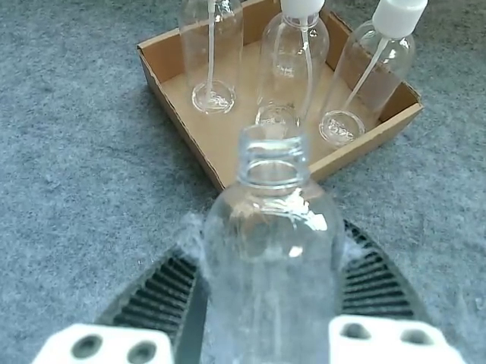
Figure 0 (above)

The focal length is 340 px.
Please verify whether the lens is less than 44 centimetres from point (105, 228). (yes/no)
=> yes
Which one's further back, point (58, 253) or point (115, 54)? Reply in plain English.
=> Point (115, 54) lies farther out.
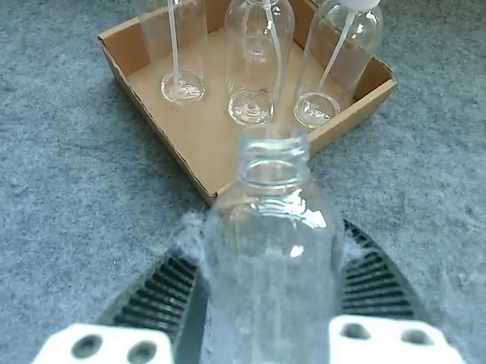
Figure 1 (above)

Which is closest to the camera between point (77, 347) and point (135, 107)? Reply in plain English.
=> The closer one is point (77, 347).
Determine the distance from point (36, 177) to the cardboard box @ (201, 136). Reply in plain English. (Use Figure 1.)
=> About 12.0 centimetres, straight-line.
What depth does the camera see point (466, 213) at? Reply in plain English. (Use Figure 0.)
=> Roughly 25.4 centimetres.
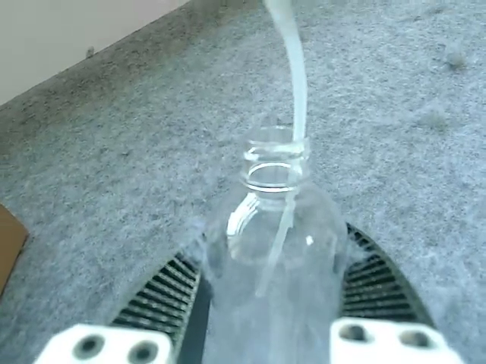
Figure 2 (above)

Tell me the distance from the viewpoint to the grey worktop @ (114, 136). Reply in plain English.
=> Roughly 32.2 centimetres from the viewpoint.
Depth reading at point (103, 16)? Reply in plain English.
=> 43.2 centimetres from the camera.
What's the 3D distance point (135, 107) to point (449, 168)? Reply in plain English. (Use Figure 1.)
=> Around 24.6 centimetres, point to point.
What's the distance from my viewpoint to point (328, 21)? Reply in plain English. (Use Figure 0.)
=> I'd estimate 29.0 centimetres.
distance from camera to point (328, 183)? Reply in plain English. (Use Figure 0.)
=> 26.0 centimetres, roughly.
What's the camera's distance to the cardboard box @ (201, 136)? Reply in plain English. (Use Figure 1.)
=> Around 26.1 centimetres.
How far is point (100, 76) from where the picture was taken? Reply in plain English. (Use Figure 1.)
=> Its depth is about 28.3 centimetres.
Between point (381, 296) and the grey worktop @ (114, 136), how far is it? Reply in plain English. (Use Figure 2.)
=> About 28.9 centimetres apart.
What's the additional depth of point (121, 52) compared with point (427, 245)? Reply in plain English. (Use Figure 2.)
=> 22.9 centimetres, approximately.
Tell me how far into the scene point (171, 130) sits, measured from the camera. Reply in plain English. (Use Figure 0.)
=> That's 27.5 centimetres.
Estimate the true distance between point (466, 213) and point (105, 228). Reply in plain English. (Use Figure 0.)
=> It comes to 26.1 centimetres.
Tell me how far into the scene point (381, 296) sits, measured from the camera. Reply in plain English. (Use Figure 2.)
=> It's 9.0 centimetres away.
